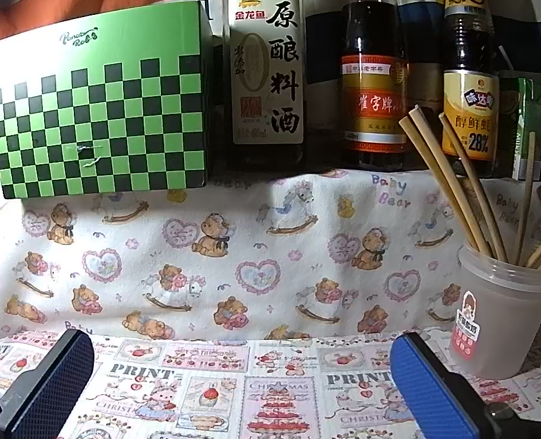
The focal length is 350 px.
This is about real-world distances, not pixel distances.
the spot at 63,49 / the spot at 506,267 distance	0.35 metres
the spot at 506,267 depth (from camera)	0.21 metres
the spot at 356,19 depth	0.27 metres
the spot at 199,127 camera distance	0.23 metres
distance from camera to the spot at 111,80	0.21 metres
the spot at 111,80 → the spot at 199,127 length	0.07 metres
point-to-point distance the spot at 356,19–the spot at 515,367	0.33 metres
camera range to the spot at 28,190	0.23 metres
